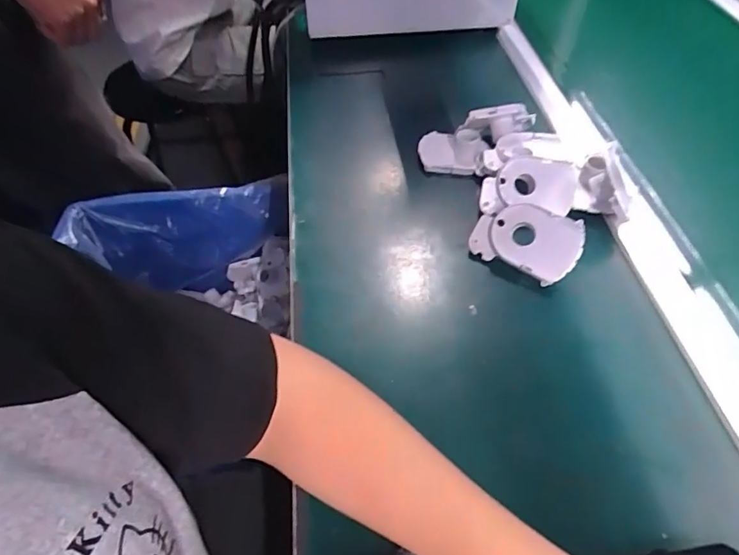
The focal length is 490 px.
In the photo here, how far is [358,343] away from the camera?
1.542 ft

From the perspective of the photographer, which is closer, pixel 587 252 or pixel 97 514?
pixel 97 514

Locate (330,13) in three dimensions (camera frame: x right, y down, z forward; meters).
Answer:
(-0.061, -0.410, 0.762)

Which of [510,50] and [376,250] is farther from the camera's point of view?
[510,50]

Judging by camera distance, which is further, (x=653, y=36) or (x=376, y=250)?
(x=653, y=36)

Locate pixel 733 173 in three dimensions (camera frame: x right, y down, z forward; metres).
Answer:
(0.876, -0.249, 1.177)

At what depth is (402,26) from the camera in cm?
77.0

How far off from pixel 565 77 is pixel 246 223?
0.924m

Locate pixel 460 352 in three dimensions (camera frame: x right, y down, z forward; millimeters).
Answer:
(84, 70, 456)

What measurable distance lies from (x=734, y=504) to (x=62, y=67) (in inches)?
35.36

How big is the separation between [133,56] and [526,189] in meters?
0.924

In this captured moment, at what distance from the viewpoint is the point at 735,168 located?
116.2 cm

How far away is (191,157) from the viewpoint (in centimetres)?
149.1

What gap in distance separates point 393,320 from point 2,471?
319mm

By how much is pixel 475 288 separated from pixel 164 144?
130.6cm

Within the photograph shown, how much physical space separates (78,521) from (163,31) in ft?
3.494

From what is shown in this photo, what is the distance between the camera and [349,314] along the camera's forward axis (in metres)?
0.469

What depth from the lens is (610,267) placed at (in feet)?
1.712

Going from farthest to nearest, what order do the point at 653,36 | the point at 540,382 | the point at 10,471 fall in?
the point at 653,36 > the point at 540,382 > the point at 10,471

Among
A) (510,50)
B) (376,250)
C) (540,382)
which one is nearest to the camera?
(540,382)

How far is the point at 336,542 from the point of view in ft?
1.116

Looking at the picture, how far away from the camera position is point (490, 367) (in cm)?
44.9

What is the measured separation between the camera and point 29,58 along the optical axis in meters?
0.637
